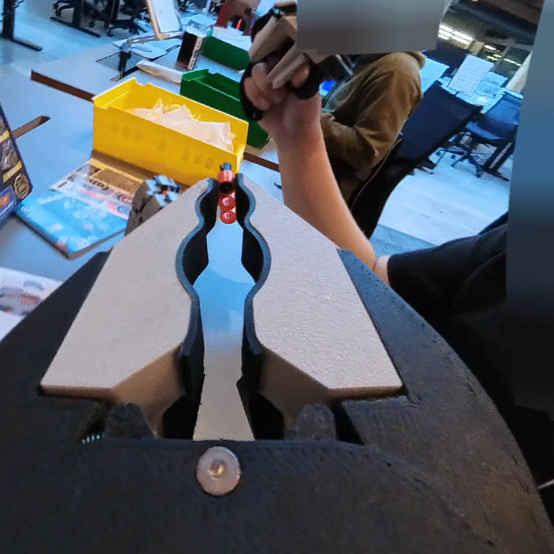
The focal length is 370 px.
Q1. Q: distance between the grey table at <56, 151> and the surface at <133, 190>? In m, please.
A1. 0.165m

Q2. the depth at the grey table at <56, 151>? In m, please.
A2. 0.588m

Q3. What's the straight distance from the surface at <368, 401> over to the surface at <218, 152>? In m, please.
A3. 0.628m

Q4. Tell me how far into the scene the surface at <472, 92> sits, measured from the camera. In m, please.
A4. 3.889m

